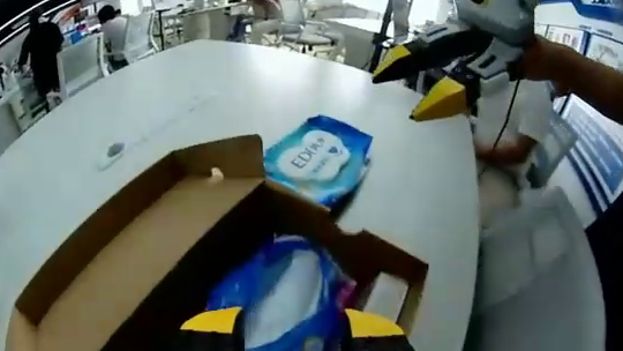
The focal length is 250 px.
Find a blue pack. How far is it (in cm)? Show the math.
Location: (321, 161)
Opposite edges: (284, 138), (361, 178)
Span in the image = sqrt((361 - 284)**2 + (178 - 138)**2) = 87 px
Actual span ~ 11.8 cm
Distance = focal length * actual span / span in the image = 250 * 11.8 / 87 = 33.9 cm
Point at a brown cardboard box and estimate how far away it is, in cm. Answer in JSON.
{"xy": [141, 264], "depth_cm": 15.9}
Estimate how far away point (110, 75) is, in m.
0.635
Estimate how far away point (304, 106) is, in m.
0.480
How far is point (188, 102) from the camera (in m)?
0.471
